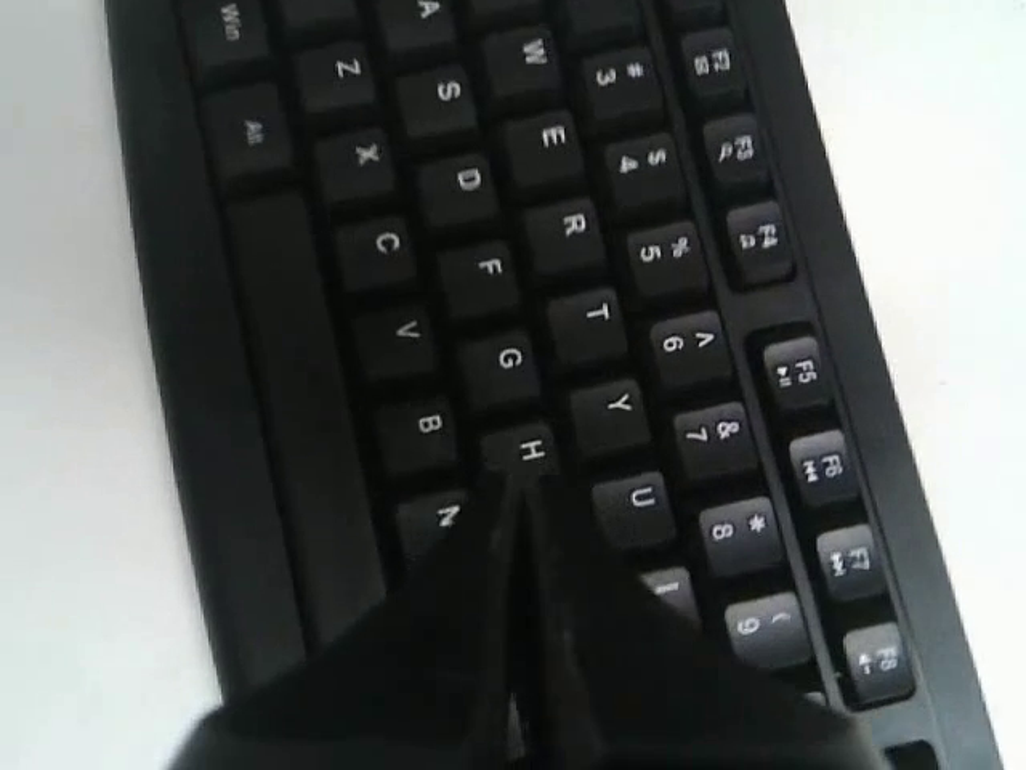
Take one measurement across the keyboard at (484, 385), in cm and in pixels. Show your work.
Physical size ≈ 14.7 cm
Edges: (161, 385), (890, 385)
Apparent size = 890 - 161 = 729 px
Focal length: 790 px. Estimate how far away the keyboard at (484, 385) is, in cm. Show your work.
Depth = focal length · physical size / apparent size = 790 · 14.7 / 729 = 15.9 cm
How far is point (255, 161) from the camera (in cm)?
16.0
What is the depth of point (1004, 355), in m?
0.181
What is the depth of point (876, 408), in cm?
15.9
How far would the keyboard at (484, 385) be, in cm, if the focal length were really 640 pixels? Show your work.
Depth = focal length · physical size / apparent size = 640 · 14.7 / 729 = 12.9 cm
